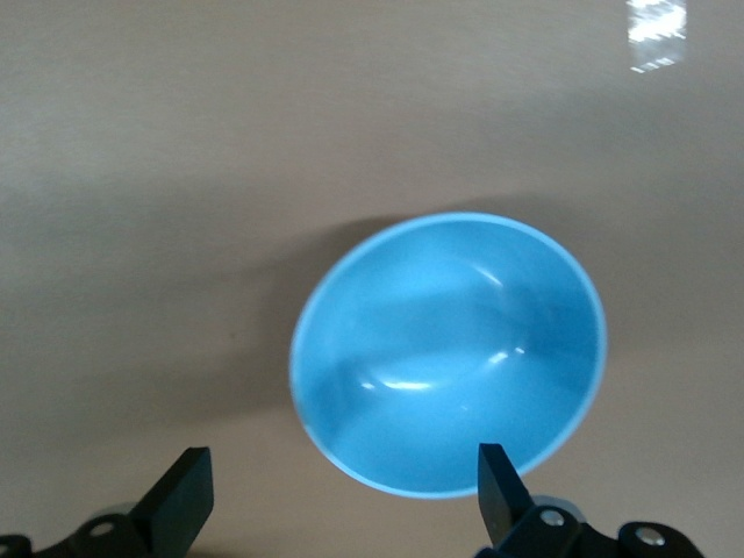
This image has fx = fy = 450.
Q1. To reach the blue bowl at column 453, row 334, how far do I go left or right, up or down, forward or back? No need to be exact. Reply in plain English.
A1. 51 mm to the right, 30 mm up and 72 mm forward, relative to the hand.

